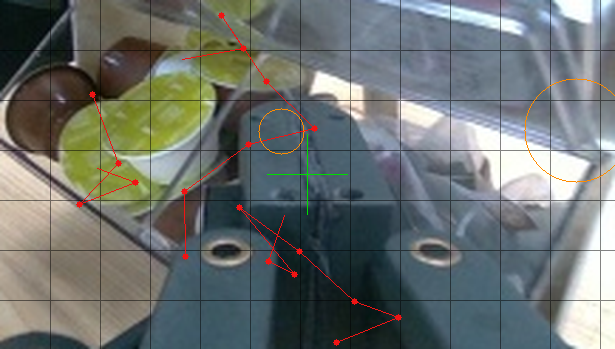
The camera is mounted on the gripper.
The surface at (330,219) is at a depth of 8.2cm.
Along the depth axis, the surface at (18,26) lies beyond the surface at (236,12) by 86.1cm.
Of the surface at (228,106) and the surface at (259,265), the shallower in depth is the surface at (259,265).
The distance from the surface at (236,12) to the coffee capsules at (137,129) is 6.7cm.
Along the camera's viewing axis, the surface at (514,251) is 19.7cm out.
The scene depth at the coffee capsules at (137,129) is 25.6cm.
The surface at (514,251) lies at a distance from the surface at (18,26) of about 112.5cm.
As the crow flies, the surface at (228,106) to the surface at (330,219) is 17.4cm.
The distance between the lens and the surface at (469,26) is 15.2cm.
